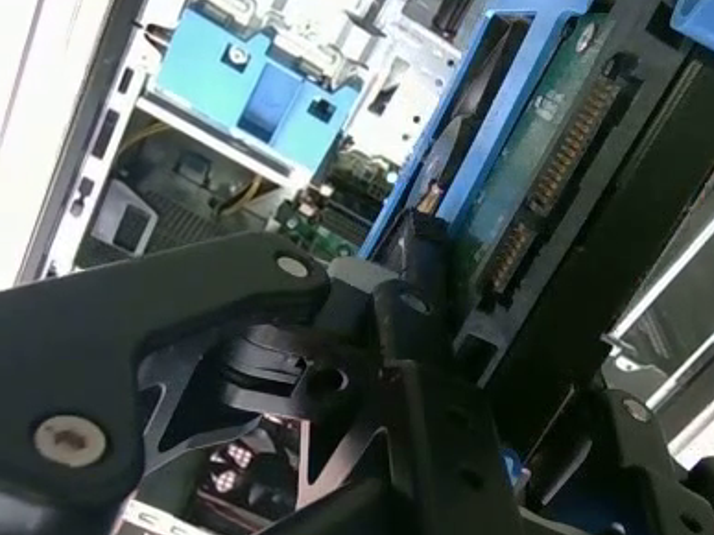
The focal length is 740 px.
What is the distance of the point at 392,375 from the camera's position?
3.80 inches

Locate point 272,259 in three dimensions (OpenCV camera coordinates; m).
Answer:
(-0.012, -0.001, 0.111)

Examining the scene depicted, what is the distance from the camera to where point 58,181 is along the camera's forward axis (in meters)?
0.368

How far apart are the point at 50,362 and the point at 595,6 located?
10.5 centimetres

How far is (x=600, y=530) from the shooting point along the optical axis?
100mm

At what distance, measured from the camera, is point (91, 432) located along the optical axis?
71 millimetres

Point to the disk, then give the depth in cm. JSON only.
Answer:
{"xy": [578, 165], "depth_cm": 11.2}

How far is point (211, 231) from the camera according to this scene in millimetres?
505

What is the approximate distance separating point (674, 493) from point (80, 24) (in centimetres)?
51.2

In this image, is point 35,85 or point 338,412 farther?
point 35,85

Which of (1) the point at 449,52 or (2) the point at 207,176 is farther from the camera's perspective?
(2) the point at 207,176

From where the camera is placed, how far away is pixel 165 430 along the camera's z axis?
101 mm

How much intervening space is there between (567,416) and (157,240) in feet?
1.236

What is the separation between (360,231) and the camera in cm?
52.0

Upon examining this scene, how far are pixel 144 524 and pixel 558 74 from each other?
1.430ft

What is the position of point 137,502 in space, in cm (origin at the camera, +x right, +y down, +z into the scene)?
(-14.0, 15.1, 47.4)

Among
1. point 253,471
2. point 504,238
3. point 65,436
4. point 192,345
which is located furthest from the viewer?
point 253,471

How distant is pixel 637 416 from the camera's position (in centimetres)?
11.8
